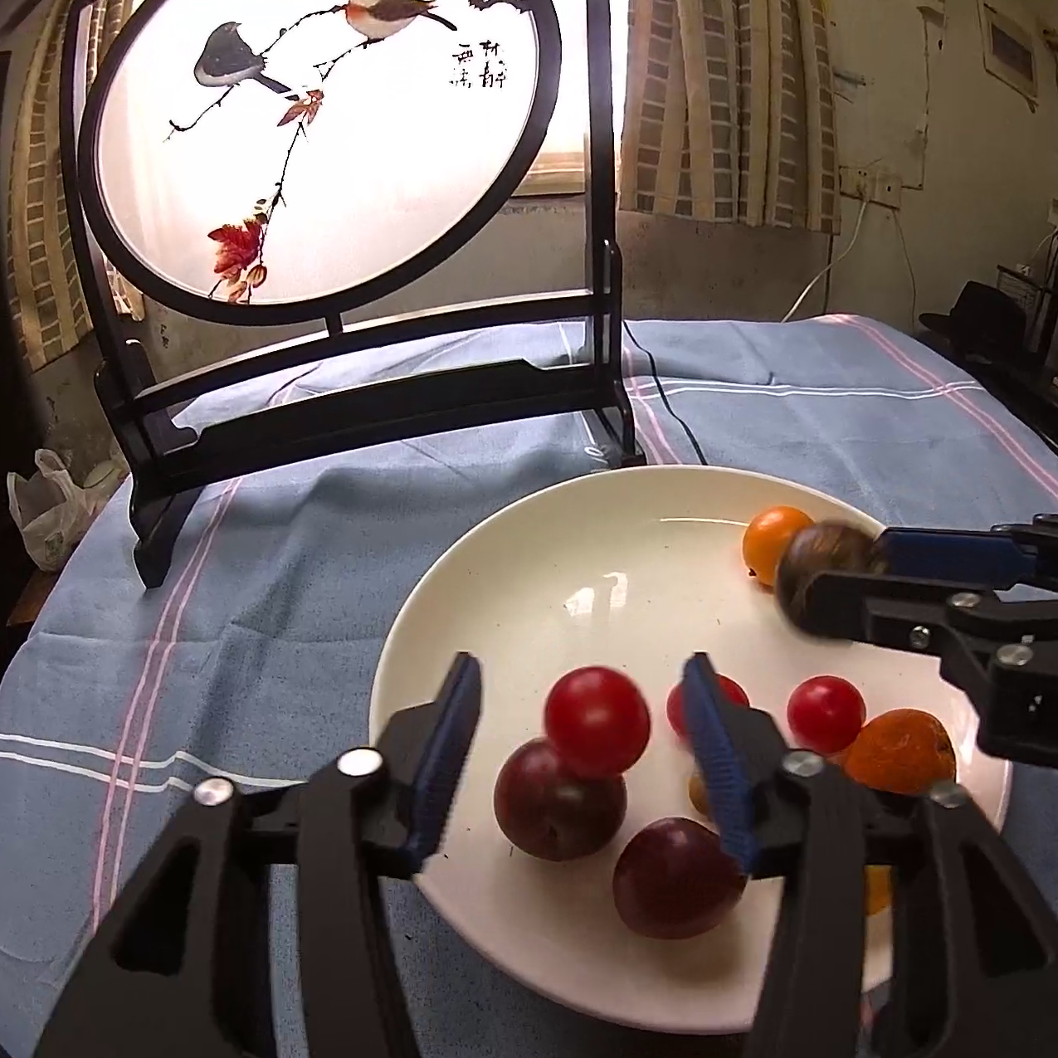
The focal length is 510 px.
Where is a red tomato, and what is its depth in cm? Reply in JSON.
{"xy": [597, 721], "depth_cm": 12.1}
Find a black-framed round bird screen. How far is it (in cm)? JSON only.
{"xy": [323, 144], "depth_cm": 19.4}
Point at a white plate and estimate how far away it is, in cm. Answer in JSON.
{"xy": [555, 592], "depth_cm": 23.9}
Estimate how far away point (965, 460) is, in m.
0.334
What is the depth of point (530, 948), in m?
0.109
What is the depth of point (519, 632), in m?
0.222
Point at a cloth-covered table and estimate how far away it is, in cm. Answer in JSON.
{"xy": [198, 626], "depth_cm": 22.8}
